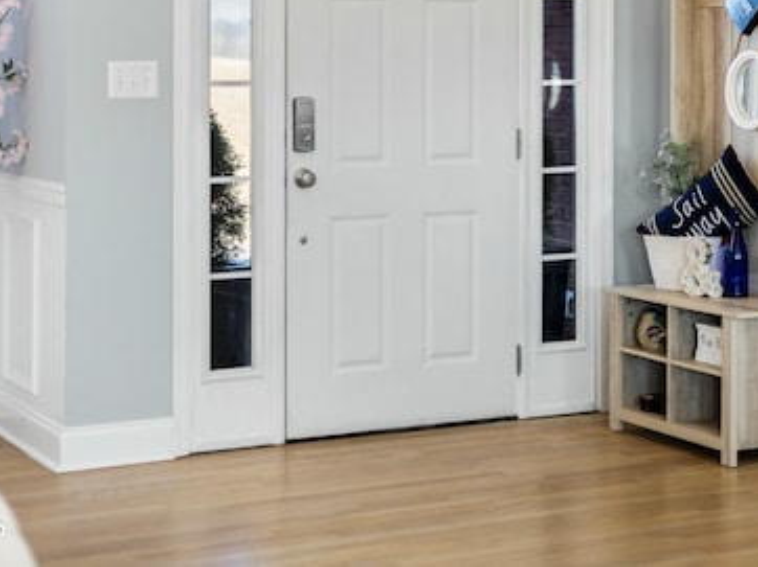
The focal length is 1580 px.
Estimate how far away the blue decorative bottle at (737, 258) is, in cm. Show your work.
Edges: (735, 227), (735, 297)
Physical size ≈ 24.1 cm
Size in pixels = 297 - 227 = 70 px
Distance from the camera = focal length * physical size / size in pixels = 1580 * 24.1 / 70 = 544.0 cm
